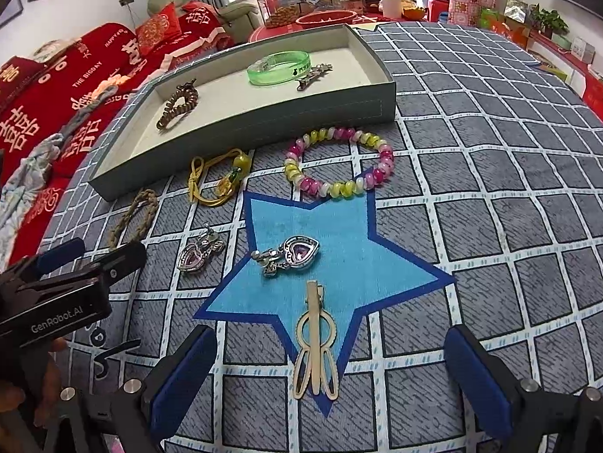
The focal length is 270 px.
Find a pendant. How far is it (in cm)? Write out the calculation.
Pixel: (296, 252)
Edge pixels: (261, 266), (319, 243)
Apparent span = sqrt((319 - 261)**2 + (266 - 243)**2) = 62 px
Real span ~ 3.2 cm
Distance from the camera = focal length * real span / apparent span = 270 * 3.2 / 62 = 13.9 cm
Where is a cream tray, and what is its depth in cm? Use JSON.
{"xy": [243, 115], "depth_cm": 16.7}
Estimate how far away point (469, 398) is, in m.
0.08
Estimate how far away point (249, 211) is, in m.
0.17
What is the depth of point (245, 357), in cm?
12.1
